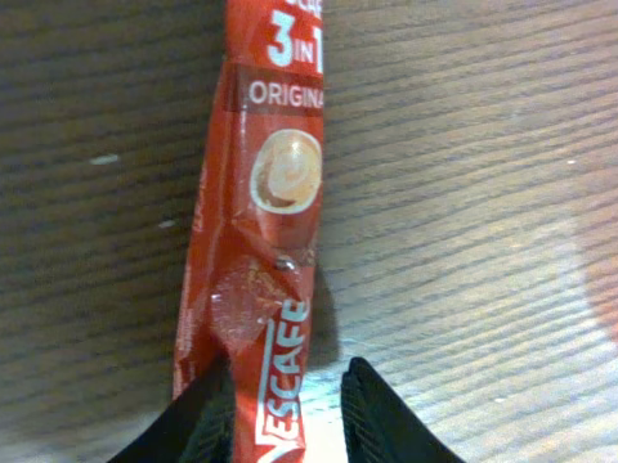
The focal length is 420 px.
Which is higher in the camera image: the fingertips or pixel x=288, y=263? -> pixel x=288, y=263
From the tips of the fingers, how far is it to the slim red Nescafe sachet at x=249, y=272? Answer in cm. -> 3.0
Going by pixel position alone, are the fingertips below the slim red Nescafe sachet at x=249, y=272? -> yes
